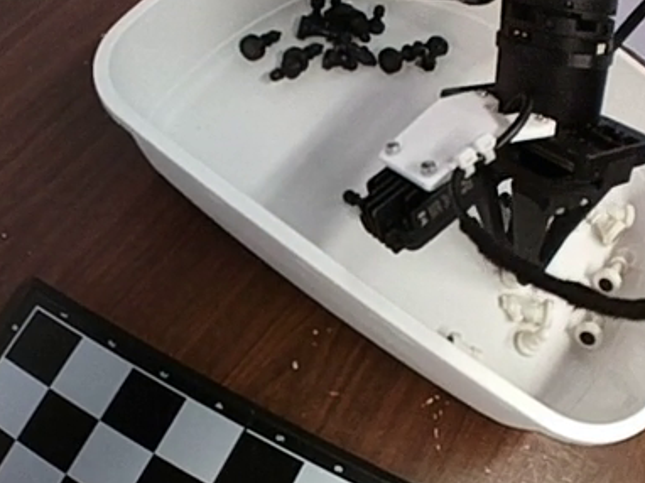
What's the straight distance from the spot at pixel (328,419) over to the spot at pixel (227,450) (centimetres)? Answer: 6 centimetres
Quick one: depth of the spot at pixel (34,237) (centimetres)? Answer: 31 centimetres
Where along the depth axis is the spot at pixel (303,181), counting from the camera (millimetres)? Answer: 348 millimetres
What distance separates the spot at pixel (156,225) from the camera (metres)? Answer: 0.32 metres
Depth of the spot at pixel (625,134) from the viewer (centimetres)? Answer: 26 centimetres
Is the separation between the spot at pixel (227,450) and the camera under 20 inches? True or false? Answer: True
